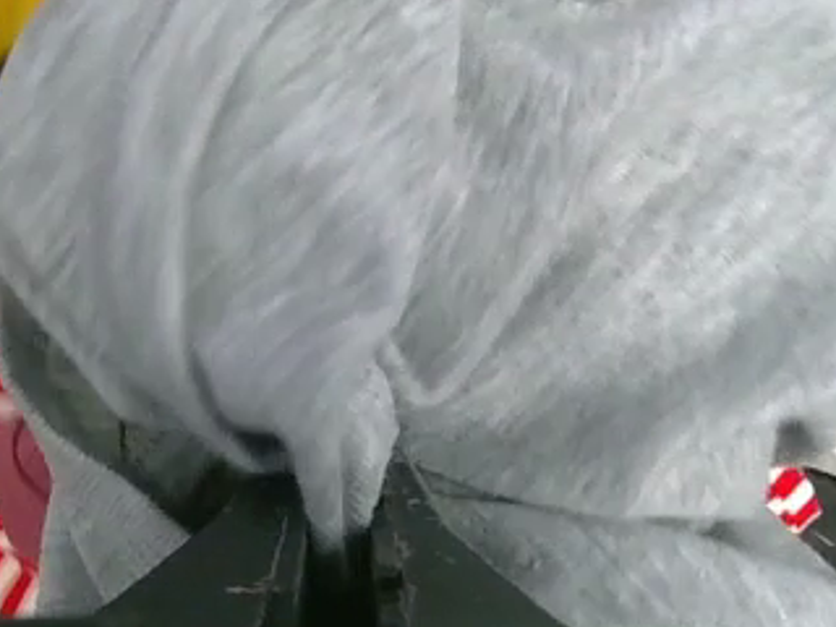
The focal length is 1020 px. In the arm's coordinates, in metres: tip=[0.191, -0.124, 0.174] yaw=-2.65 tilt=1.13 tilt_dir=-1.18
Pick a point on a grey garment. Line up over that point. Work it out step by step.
Grey garment: at (453, 124)
Spot straight below the gripper: (348, 468)
Error right in the image ≈ -0.001 m
Error up in the image ≈ 0.029 m
Image right, in the arm's axes = (cos(yaw), sin(yaw)) = (cos(-2.65), sin(-2.65)) = (-0.882, -0.472)
Image up, in the arm's axes = (-sin(yaw), cos(yaw)) = (0.472, -0.882)
Move = error right * image right + error up * image up = -0.001 * (-0.882, -0.472) + 0.029 * (0.472, -0.882) = (0.015, -0.025) m
Goal = tip + move = (0.191, -0.124) + (0.015, -0.025) = (0.206, -0.149) m
Length of the move = sqrt(0.015^2 + (-0.025)^2) = 0.029 m
Lined up before the move (within 0.02 m)? 0.029 >= 0.02, so no
